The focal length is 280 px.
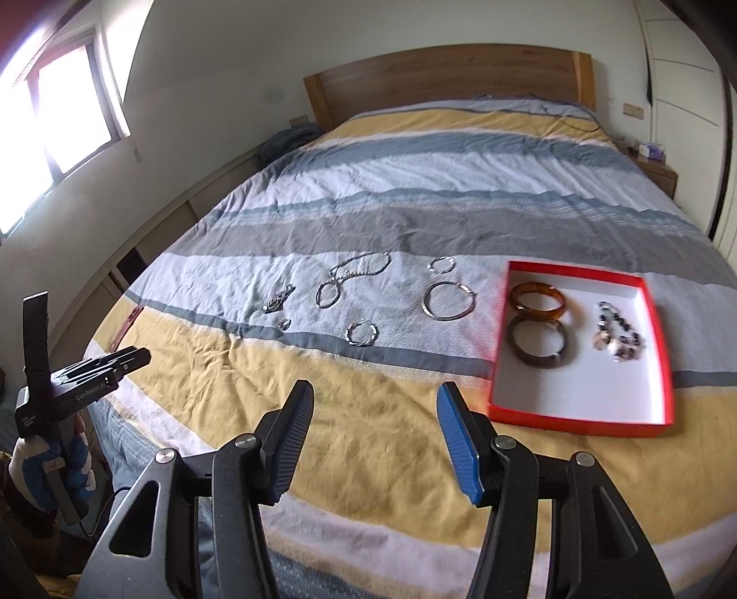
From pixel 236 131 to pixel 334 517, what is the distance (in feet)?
7.179

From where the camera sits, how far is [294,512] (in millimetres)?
215

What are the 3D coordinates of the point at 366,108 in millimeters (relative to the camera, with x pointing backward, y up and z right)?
(-1500, 1343, -59)

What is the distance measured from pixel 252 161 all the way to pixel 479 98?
1590mm

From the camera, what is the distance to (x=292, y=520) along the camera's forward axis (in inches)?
8.23

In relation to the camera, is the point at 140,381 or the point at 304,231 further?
the point at 304,231

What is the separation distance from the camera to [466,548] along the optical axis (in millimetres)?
167

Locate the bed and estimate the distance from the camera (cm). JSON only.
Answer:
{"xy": [415, 194], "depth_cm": 60.6}

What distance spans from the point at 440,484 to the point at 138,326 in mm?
715

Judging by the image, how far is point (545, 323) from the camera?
0.298 m

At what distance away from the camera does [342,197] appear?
693mm

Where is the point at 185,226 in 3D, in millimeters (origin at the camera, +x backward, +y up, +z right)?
(-1375, 528, -1146)

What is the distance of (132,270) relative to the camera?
43.49 inches

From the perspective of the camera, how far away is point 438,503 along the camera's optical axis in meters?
0.203

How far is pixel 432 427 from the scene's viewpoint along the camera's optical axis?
257mm

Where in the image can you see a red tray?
[581,419]

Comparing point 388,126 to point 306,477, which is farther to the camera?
point 388,126

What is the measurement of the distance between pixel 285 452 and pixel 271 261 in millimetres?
533

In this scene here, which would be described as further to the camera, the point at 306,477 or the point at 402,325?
the point at 402,325
